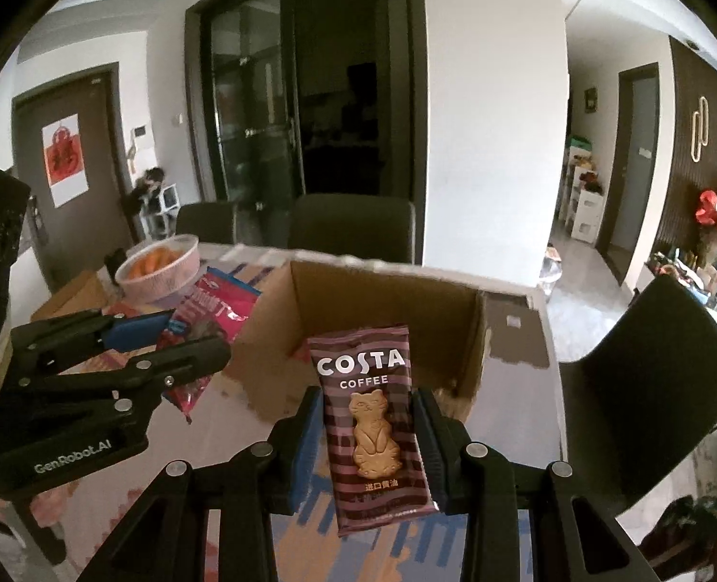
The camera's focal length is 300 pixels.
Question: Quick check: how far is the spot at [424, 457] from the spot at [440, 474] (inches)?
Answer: About 0.8 in

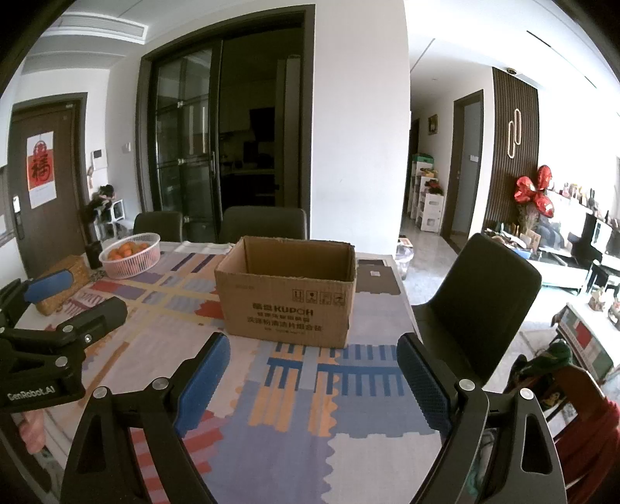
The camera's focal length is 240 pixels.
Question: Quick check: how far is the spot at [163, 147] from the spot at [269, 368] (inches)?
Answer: About 82.5 in

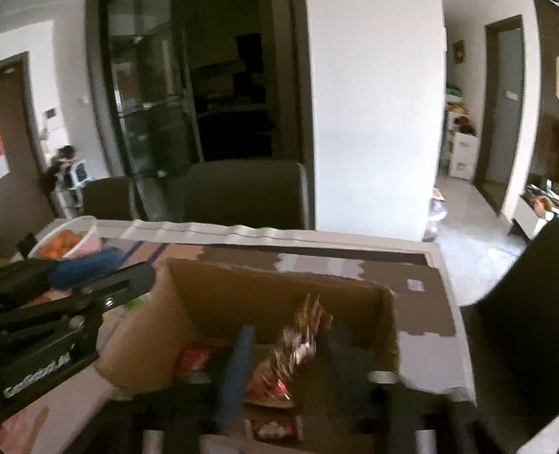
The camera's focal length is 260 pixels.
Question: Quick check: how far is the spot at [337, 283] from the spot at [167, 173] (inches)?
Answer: About 70.4 in

